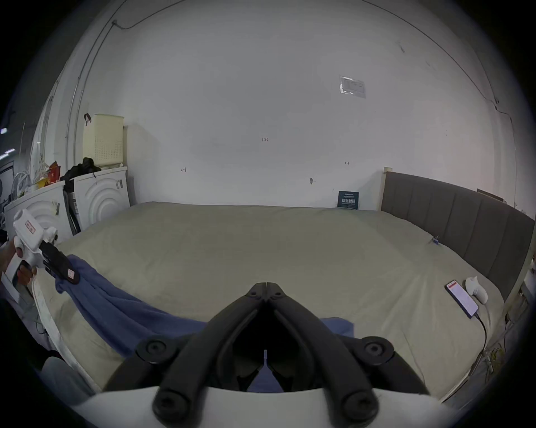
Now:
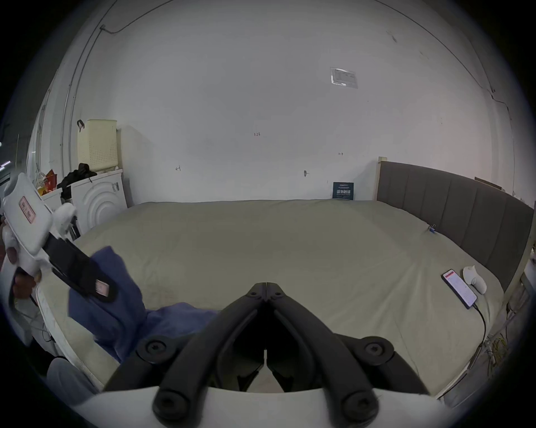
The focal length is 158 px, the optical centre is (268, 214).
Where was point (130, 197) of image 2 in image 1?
[133, 196]
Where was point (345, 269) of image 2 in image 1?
[352, 277]
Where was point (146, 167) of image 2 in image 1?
[151, 166]
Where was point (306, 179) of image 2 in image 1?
[311, 187]
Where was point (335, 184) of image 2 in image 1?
[340, 193]
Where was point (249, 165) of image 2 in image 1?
[255, 170]
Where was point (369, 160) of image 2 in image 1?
[374, 170]
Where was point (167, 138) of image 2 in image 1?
[174, 138]
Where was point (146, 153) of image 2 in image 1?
[152, 152]
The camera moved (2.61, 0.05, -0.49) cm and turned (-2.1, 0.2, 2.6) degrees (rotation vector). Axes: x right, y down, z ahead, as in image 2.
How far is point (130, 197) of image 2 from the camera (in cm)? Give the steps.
Match in image 1: (133, 196)
Lens distortion: too large to triangulate
Estimated depth: about 117.6 cm
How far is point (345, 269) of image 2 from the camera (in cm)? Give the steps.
Match in image 1: (352, 277)
Lens distortion: too large to triangulate
Estimated depth: about 38.5 cm
